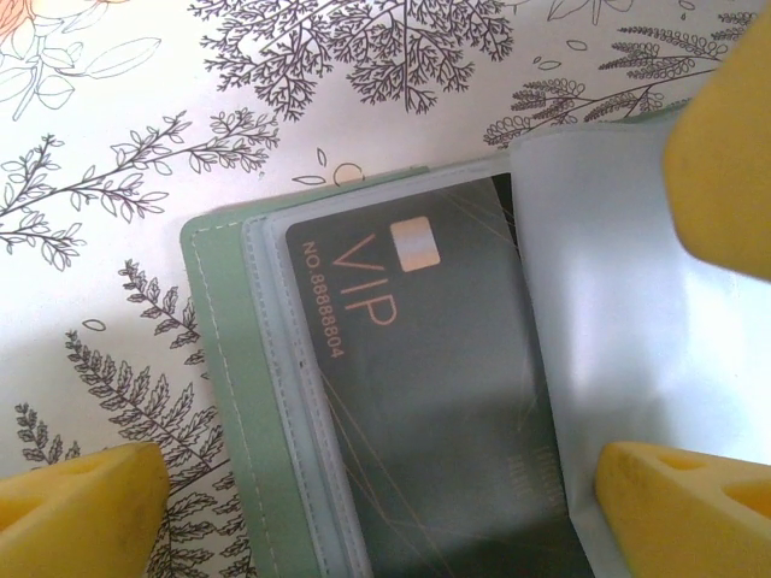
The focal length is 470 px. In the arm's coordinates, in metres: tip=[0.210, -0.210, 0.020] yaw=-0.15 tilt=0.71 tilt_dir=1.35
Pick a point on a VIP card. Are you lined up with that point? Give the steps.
VIP card: pixel (421, 399)
Going straight down, the gripper lands at: (398, 461)
Offset right in the picture ~ 0.004 m
Offset up in the picture ~ 0.012 m
Picture right, in the arm's axes = (cos(yaw), sin(yaw)) = (cos(-0.15), sin(-0.15)) = (0.989, -0.149)
Picture up, in the arm's axes = (-sin(yaw), cos(yaw)) = (0.149, 0.989)
Move = offset right * picture right + offset up * picture up = 0.004 * (0.989, -0.149) + 0.012 * (0.149, 0.989) = (0.006, 0.011) m
Target = tip + move = (0.210, -0.210) + (0.006, 0.011) = (0.216, -0.199) m
Distance to move = sqrt(0.006**2 + 0.011**2) = 0.013 m
Lined up (within 0.02 m)? 0.013 < 0.02, so yes
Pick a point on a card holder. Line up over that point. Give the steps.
Card holder: pixel (223, 399)
Going straight down, the gripper lands at: (398, 461)
Offset right in the picture ~ -0.035 m
Offset up in the picture ~ 0.013 m
Picture right, in the arm's axes = (cos(yaw), sin(yaw)) = (cos(-0.15), sin(-0.15)) = (0.989, -0.149)
Picture up, in the arm's axes = (-sin(yaw), cos(yaw)) = (0.149, 0.989)
Move = offset right * picture right + offset up * picture up = -0.035 * (0.989, -0.149) + 0.013 * (0.149, 0.989) = (-0.033, 0.018) m
Target = tip + move = (0.210, -0.210) + (-0.033, 0.018) = (0.177, -0.192) m
Distance to move = sqrt((-0.033)**2 + 0.018**2) = 0.038 m
Lined up to begin with (within 0.02 m)? 0.038 >= 0.02, so no
